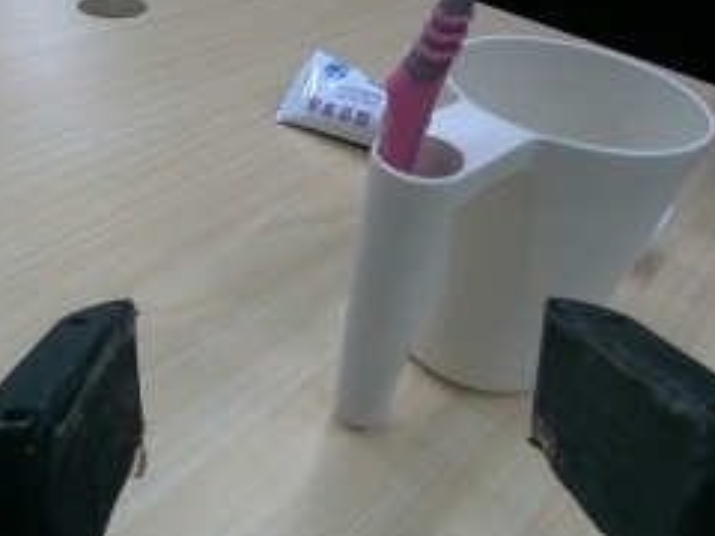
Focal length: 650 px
1. camera to the surface at (x=210, y=385) longer than camera to the surface at (x=67, y=90)?
no
2. Relative to the camera, is the surface at (x=49, y=64) nearer than the surface at (x=254, y=519)?
no
3. The surface at (x=427, y=439) is how far from the camera? Round it. Reply in plain English.
Approximately 0.21m.
